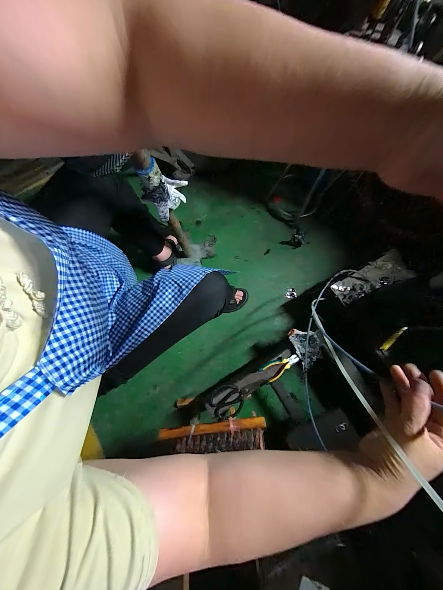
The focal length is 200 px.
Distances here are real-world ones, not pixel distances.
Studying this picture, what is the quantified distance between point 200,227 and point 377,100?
101.4cm

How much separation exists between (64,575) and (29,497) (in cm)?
5.7

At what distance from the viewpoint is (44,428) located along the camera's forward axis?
17.3 centimetres

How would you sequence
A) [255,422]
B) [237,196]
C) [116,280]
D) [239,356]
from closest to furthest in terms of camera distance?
[116,280] → [255,422] → [239,356] → [237,196]

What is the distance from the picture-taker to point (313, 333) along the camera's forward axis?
29.35 inches

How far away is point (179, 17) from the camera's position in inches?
5.33

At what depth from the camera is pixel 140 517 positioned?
0.18 meters

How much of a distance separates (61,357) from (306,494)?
0.31m

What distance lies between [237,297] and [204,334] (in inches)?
9.08

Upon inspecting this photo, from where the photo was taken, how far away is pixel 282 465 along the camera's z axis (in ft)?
0.84

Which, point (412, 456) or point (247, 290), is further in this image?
point (247, 290)

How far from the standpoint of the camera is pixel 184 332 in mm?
535

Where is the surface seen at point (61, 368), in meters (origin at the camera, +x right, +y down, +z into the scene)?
(-0.164, 0.075, 0.203)

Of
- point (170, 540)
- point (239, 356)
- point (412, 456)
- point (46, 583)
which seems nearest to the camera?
point (46, 583)

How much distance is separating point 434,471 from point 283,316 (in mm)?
757

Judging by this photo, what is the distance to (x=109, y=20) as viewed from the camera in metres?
0.14

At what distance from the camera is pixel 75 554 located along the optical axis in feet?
0.48

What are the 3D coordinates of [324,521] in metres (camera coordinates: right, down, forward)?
(0.110, 0.243, 0.216)

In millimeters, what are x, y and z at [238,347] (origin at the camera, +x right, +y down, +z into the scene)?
(77, 249, 940)

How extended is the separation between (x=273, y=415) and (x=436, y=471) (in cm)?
71.9

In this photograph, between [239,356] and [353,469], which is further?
[239,356]

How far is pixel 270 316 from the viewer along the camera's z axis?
97.4 centimetres

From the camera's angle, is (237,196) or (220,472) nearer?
(220,472)
